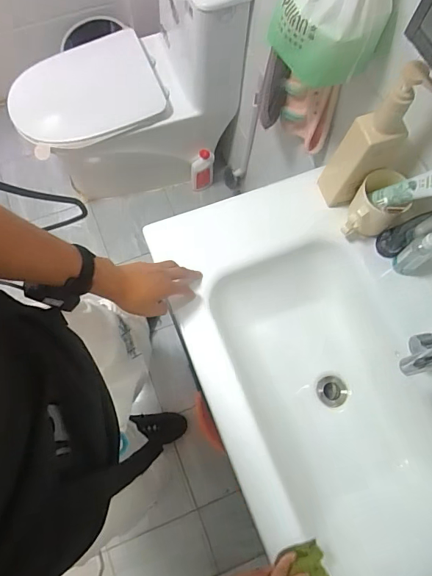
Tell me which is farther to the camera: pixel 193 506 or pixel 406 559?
pixel 193 506

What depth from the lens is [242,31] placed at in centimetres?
120.7

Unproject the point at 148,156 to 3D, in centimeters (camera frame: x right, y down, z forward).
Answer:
(-23.7, -46.0, 143.5)

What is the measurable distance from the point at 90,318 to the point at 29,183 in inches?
49.19

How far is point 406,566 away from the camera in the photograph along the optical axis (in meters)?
0.624

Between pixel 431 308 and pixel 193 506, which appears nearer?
pixel 431 308

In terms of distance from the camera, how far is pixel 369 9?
0.587 metres

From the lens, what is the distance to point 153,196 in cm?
168.7

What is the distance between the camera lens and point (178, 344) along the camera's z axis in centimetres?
153.1

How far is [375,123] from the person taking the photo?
591 millimetres

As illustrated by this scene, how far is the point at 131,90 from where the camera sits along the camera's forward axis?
51.97 inches

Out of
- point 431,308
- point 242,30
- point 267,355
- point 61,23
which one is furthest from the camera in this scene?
point 61,23

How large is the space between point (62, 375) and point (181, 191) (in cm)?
131.2

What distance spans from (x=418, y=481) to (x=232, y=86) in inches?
47.78

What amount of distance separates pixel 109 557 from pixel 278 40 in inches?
57.82

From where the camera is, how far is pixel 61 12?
1473 millimetres

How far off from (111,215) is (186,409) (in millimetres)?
781

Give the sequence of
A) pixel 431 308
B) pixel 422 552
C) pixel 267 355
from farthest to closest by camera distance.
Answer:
pixel 267 355
pixel 431 308
pixel 422 552

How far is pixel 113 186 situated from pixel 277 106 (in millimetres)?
857

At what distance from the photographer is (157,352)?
1541 mm

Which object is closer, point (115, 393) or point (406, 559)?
point (115, 393)

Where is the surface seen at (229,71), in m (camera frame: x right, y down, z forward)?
(0.043, -0.691, 1.312)

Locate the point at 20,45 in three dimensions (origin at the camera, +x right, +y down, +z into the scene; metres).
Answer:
(-0.742, -0.920, 1.557)
